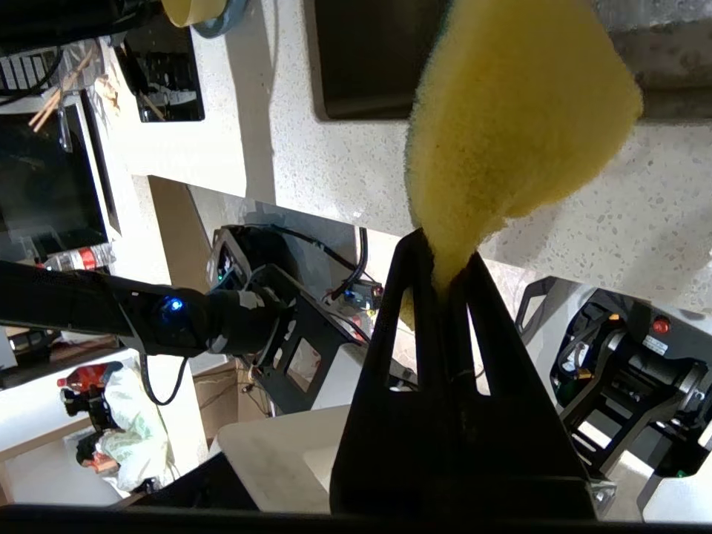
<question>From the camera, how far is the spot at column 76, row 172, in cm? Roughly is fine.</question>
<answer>126 centimeters</answer>
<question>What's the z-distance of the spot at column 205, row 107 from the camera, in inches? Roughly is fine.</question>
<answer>28 inches</answer>
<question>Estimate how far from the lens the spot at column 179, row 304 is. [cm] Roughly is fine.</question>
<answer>57 centimeters</answer>
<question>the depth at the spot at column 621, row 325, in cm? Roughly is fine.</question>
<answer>94 centimeters</answer>
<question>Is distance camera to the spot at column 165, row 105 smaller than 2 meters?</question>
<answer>yep</answer>
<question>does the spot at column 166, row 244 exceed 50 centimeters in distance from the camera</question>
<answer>yep</answer>
